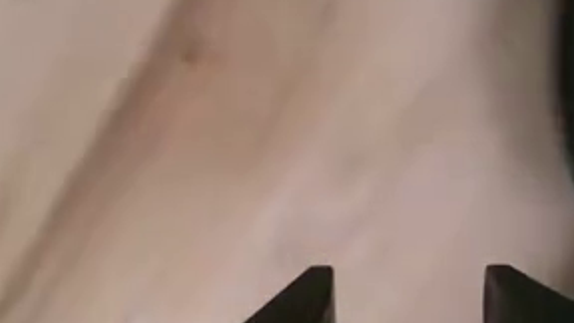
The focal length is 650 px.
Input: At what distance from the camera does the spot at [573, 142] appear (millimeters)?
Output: around 151 millimeters
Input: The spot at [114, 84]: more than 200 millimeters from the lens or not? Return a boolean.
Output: false
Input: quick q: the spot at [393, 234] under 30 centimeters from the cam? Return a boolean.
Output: true
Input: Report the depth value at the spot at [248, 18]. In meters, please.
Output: around 0.162 meters
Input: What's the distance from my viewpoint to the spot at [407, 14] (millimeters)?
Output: around 165 millimeters
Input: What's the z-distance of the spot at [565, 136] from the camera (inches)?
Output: around 6.0 inches
